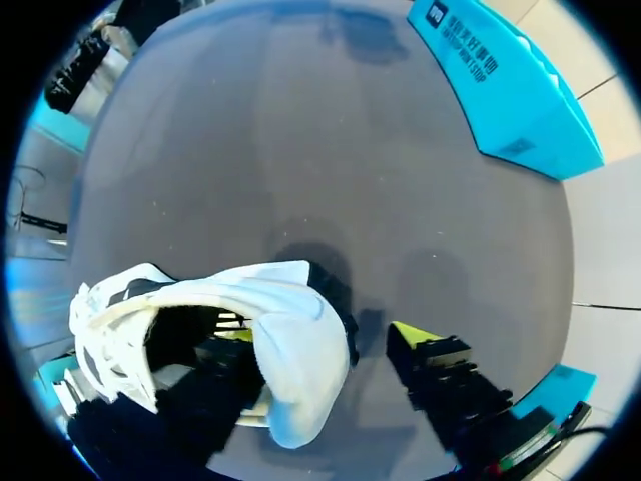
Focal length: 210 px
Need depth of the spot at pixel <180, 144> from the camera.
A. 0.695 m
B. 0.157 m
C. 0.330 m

B

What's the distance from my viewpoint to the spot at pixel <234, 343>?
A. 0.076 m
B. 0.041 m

A

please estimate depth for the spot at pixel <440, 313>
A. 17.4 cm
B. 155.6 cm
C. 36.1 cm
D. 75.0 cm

A

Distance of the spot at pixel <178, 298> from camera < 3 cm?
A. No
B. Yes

A

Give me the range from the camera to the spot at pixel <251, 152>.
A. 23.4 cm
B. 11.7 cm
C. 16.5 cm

C

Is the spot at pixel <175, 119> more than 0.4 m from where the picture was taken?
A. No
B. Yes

A

